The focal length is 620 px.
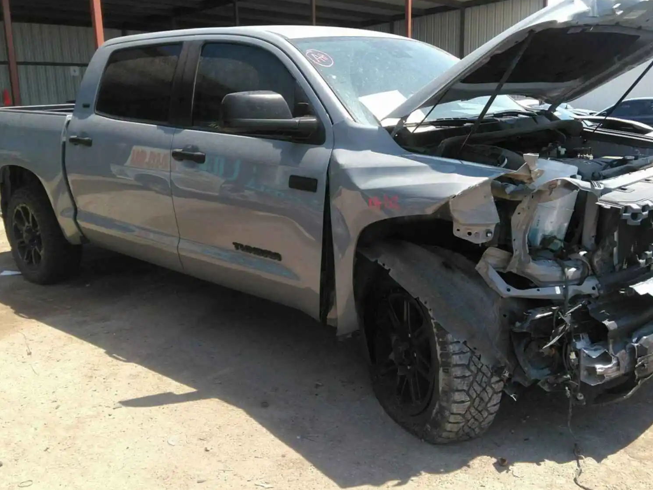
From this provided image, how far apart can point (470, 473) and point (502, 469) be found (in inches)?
5.8

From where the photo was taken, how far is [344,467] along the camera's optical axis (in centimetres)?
276

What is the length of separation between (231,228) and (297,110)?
769 millimetres

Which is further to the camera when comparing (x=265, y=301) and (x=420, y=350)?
(x=265, y=301)

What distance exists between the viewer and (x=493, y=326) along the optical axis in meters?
2.58

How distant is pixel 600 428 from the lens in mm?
2976

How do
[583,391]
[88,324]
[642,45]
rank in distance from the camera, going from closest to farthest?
1. [583,391]
2. [642,45]
3. [88,324]

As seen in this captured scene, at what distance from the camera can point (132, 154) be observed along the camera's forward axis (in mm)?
4074

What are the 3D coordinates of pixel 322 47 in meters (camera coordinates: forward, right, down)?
(3.48, -0.02, -1.11)

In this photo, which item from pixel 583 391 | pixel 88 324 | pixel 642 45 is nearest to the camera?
pixel 583 391

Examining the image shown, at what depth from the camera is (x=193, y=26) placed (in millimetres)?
21030

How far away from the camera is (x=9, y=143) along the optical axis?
517 centimetres

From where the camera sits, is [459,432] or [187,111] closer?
[459,432]

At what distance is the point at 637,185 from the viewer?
2820 mm

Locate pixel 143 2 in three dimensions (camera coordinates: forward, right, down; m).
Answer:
(16.79, -4.91, -6.51)

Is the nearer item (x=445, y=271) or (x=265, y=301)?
(x=445, y=271)

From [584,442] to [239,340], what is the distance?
219 centimetres

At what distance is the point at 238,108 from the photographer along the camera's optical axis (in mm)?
3012

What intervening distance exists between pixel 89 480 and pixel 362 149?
1.91 m

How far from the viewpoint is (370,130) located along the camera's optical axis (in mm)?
3035

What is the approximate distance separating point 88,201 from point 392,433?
283 centimetres

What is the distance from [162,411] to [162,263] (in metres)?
1.26

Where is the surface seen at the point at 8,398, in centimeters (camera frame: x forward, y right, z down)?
(346, -173, 83)
